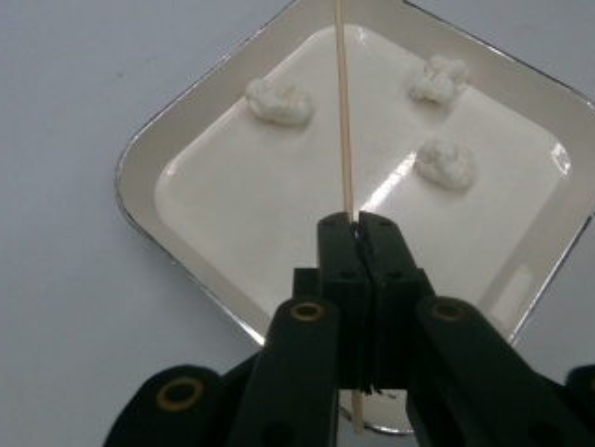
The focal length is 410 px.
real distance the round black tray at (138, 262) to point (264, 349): Not found.
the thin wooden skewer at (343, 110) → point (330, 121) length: 0.8 cm.
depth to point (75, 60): 20.2 cm.
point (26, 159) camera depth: 18.0 cm.
